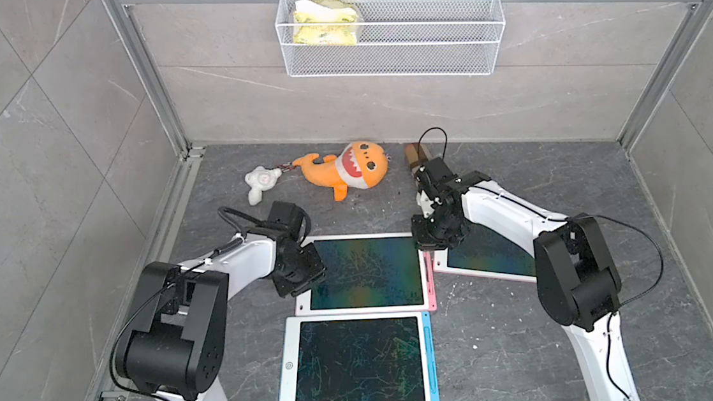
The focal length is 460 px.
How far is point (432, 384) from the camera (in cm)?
84.0
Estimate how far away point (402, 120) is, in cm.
121.7
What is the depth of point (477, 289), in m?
0.96
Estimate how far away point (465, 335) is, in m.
0.90
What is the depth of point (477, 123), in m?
1.22
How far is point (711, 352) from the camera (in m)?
0.89
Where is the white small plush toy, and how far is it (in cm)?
(259, 180), 110.0 cm
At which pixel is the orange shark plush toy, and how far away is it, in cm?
(359, 164), 106.9 cm
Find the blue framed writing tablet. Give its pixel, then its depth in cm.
(338, 366), 86.0 cm
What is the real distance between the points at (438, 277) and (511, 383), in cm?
24.3
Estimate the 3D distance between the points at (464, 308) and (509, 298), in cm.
9.8
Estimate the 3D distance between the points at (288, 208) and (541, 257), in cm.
42.0
